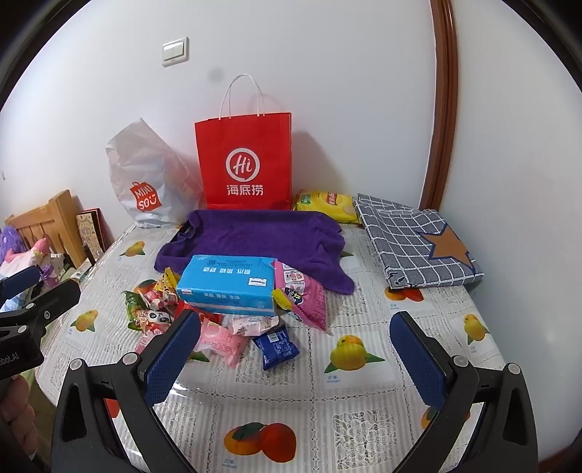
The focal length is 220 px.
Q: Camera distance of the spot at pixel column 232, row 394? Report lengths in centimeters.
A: About 23.0cm.
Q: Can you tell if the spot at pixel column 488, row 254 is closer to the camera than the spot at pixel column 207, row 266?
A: No.
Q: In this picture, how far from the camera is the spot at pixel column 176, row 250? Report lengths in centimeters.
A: About 43.6cm.
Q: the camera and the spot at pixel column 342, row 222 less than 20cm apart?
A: No.
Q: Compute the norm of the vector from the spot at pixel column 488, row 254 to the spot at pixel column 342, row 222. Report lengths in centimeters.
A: About 39.8cm.
